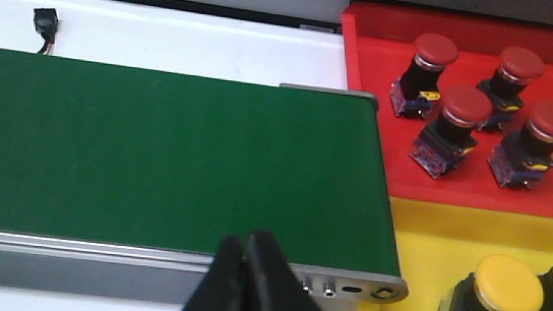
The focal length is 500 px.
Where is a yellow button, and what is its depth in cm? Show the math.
Pixel: (508, 286)
Edge pixels: (477, 286), (541, 286)
Apparent size = 541 - 477 = 64 px
True size ≈ 3.6 cm
Distance from the camera = focal length · true size / apparent size = 500 · 3.6 / 64 = 28.1 cm
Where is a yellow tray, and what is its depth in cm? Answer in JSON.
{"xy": [443, 240], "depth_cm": 39.1}
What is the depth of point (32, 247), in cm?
28.9
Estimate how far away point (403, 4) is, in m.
0.523
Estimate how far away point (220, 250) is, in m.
0.103
